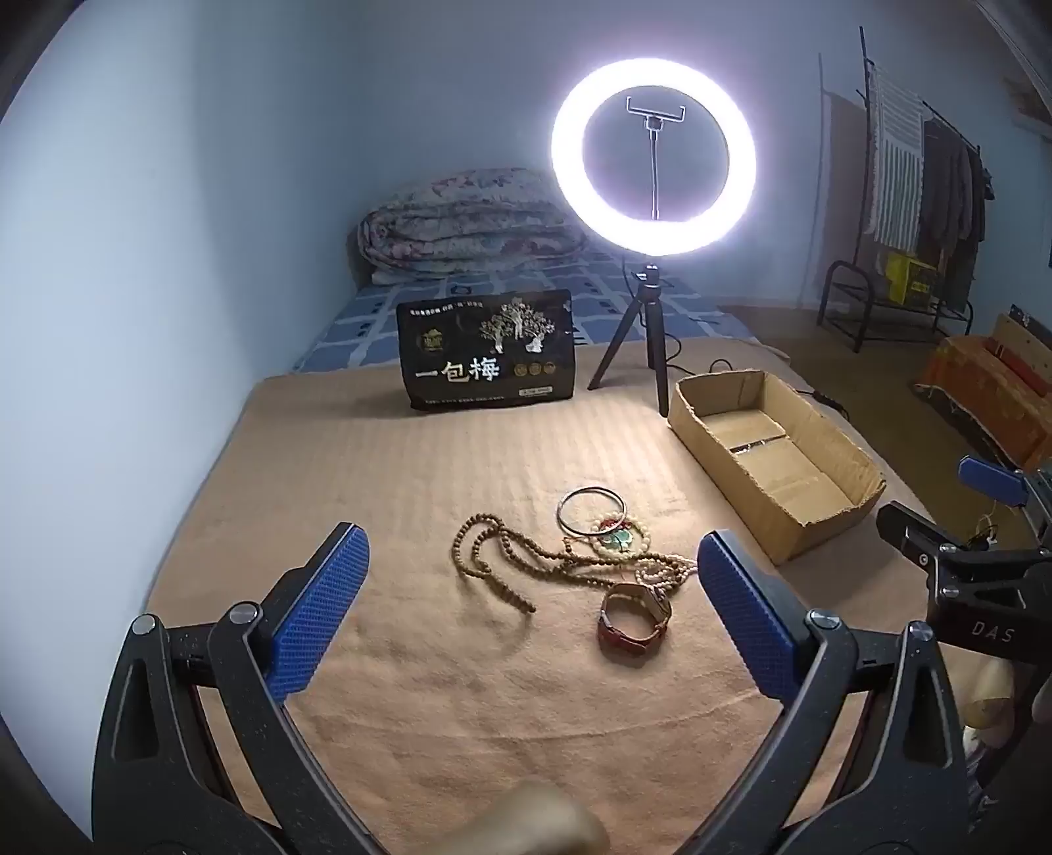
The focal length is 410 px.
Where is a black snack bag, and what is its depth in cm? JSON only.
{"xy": [487, 348], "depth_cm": 53.8}
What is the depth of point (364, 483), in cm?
43.9
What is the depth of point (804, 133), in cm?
133.3
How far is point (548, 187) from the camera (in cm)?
112.1
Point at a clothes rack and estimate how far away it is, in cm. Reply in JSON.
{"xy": [853, 289], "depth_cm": 152.9}
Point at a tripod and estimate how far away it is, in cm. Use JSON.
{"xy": [648, 295], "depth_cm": 51.5}
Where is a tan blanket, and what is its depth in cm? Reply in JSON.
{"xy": [440, 696], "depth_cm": 24.4}
